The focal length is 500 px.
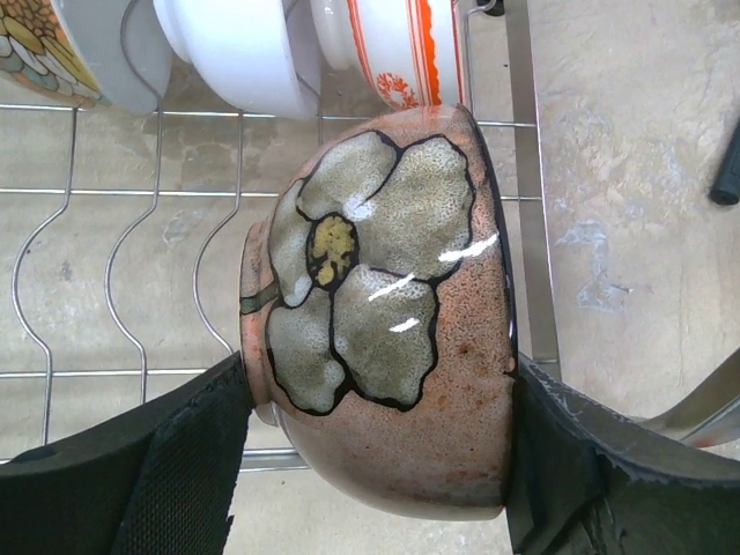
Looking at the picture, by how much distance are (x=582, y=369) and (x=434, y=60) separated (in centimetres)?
19.0

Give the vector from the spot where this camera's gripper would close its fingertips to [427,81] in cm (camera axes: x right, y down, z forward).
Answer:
(1.9, -10.3, 4.6)

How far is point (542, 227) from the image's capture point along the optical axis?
29.2cm

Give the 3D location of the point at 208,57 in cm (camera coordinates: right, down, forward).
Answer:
(-6.1, -8.3, 19.3)

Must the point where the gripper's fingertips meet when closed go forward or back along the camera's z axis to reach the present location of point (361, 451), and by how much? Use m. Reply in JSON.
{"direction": "back", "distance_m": 0.033}

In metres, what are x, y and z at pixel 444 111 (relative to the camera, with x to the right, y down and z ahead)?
(0.019, -0.041, 0.123)

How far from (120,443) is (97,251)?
0.719 ft

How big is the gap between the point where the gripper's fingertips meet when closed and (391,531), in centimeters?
15.3

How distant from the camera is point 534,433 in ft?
0.349

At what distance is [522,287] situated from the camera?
11.20 inches

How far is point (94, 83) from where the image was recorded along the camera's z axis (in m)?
0.190

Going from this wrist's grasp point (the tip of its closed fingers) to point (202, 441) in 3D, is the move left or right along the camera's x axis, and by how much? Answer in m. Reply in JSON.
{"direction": "left", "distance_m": 0.043}

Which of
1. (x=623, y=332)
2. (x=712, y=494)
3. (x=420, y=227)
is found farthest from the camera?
(x=623, y=332)

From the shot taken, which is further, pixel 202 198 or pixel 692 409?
pixel 202 198

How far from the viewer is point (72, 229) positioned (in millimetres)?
280

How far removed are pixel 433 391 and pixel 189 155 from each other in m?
0.236

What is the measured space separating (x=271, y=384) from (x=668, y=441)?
88 mm

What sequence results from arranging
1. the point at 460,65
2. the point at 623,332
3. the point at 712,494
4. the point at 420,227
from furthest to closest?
the point at 623,332 → the point at 460,65 → the point at 420,227 → the point at 712,494

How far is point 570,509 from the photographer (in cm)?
9.4

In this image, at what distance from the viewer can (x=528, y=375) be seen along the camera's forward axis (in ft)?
0.389

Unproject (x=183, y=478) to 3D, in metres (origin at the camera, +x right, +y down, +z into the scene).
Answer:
(-0.040, 0.043, 0.108)

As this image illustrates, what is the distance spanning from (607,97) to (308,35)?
0.215 metres

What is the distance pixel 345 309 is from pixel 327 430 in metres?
0.030

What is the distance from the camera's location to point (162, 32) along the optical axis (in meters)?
0.199

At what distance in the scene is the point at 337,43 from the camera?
0.205 meters

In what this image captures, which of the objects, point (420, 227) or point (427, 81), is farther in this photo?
point (427, 81)

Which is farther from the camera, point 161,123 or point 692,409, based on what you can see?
point 161,123
